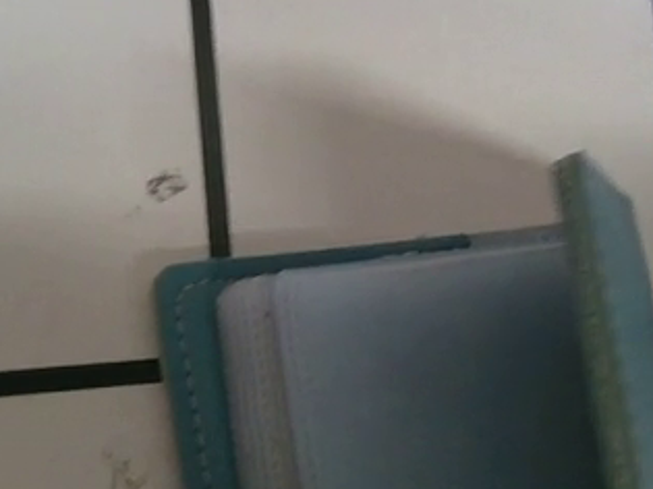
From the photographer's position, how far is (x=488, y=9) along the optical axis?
163 millimetres

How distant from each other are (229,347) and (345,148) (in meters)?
0.043

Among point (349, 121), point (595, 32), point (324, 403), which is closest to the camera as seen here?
point (324, 403)

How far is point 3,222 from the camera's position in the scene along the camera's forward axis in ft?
0.421

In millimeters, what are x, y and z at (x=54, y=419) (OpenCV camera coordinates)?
(-41, 27, 125)

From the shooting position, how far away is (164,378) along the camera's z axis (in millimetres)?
130

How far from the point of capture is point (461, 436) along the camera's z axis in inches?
5.27

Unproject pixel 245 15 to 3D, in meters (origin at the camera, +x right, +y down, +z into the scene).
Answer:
(-0.014, -0.040, 0.147)

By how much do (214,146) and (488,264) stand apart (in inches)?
2.00

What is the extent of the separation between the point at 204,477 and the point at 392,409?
0.032 meters

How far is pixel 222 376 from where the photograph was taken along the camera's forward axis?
0.129 meters

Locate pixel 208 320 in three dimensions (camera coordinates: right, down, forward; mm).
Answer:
(-19, 12, 130)

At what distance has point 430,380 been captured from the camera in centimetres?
13.5

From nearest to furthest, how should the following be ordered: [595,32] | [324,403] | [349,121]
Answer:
1. [324,403]
2. [349,121]
3. [595,32]

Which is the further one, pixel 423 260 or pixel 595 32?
pixel 595 32

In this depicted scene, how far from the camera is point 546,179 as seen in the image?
159mm

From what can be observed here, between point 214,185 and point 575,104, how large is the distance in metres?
0.076

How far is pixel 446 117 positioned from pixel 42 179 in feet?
0.239

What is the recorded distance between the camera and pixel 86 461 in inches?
4.91

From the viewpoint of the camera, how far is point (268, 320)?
0.419 feet

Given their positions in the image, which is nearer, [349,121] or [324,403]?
[324,403]

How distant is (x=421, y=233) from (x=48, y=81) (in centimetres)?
6.8
